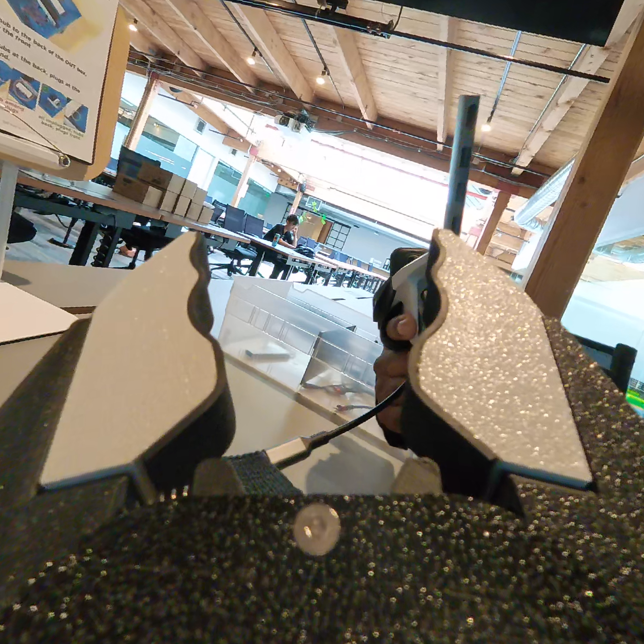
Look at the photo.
which is deeper pixel (295, 11) or pixel (371, 388)
=> pixel (295, 11)
how far is pixel (295, 11) from pixel (548, 426) in real life
A rough figure will do.
=> 460 cm
Camera distance of pixel (161, 182)? A rough figure will do.
=> 262 cm
What's the range from the camera to pixel (479, 608)? A rough figure will do.
=> 5 cm
Of pixel (548, 426) and pixel (273, 339), which is a longer way from the camera?
=> pixel (273, 339)
